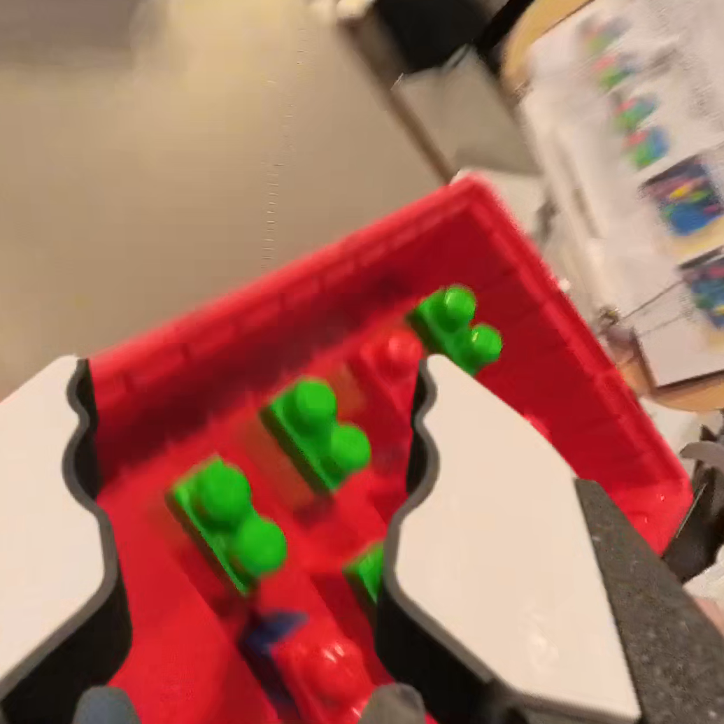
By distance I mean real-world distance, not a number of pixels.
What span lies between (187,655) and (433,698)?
0.272m

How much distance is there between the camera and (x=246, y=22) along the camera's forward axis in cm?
50.4

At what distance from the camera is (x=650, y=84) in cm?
43.9

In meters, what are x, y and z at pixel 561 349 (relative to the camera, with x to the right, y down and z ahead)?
(0.137, -0.006, 0.440)

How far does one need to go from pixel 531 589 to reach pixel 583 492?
23 millimetres

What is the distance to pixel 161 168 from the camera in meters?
0.398

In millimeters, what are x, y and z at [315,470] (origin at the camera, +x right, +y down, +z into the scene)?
(-29, 63, 315)

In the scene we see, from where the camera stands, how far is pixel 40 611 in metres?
0.061

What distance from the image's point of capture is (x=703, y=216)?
41.6cm

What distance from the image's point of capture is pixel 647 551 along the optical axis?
84 mm

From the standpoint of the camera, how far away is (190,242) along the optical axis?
390mm

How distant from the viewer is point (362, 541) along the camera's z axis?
0.381 meters

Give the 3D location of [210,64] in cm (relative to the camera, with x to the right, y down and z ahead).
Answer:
(-12.9, -24.2, 46.2)

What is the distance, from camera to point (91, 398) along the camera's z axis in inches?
4.41
